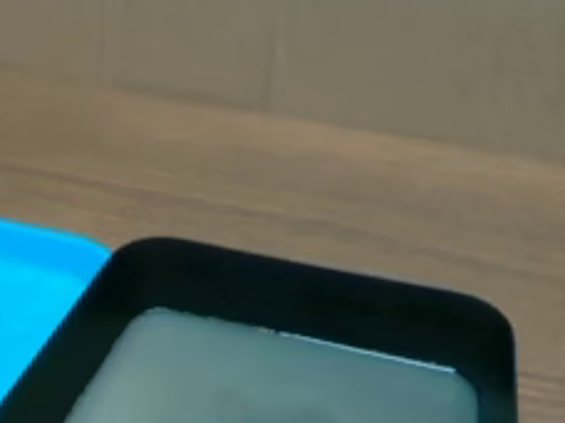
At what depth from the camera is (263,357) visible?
0.389 metres

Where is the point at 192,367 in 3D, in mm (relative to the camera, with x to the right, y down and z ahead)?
(-42, 71, 381)

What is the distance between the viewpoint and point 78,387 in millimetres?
354

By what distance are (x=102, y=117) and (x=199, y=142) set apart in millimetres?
85

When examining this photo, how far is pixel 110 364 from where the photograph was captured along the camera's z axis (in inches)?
14.80

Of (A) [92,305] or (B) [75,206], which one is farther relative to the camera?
(B) [75,206]

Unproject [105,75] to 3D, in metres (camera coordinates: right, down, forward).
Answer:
(-0.151, -0.116, 0.675)

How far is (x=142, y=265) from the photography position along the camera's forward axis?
0.393m

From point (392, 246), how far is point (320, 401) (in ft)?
0.481

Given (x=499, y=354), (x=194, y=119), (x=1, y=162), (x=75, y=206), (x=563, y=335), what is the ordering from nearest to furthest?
(x=499, y=354) → (x=563, y=335) → (x=75, y=206) → (x=1, y=162) → (x=194, y=119)

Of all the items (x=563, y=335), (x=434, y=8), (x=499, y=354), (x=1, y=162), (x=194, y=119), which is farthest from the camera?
(x=194, y=119)

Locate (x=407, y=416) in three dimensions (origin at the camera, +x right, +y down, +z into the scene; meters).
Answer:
(0.055, 0.089, 0.362)

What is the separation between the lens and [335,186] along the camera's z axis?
551mm

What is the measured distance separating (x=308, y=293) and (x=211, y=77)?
0.306 metres

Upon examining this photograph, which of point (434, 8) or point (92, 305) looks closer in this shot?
point (92, 305)

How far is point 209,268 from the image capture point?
15.71 inches

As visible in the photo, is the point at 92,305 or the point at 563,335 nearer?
the point at 92,305

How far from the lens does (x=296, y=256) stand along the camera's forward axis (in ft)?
1.552

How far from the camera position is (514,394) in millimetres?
324

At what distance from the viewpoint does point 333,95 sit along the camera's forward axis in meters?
0.632

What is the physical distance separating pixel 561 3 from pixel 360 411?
34.7 cm

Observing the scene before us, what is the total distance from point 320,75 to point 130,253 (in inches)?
11.47

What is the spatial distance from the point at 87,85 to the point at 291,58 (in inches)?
6.96
